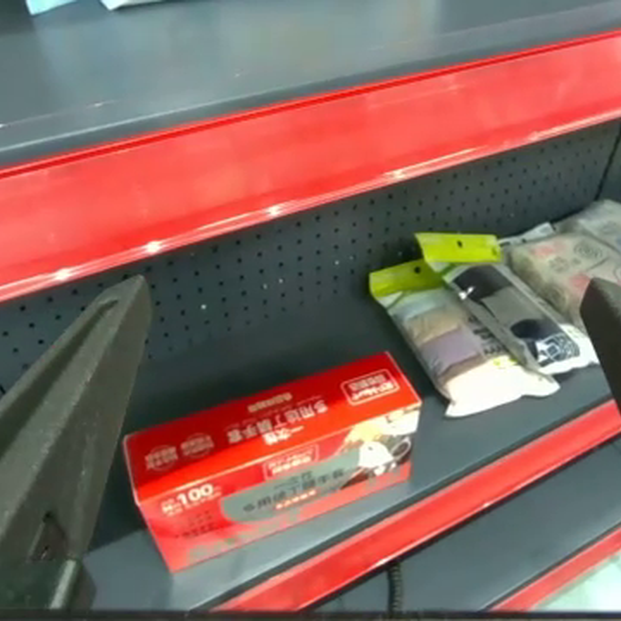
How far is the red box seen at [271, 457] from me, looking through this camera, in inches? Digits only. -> 17.4
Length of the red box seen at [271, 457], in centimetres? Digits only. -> 23.6
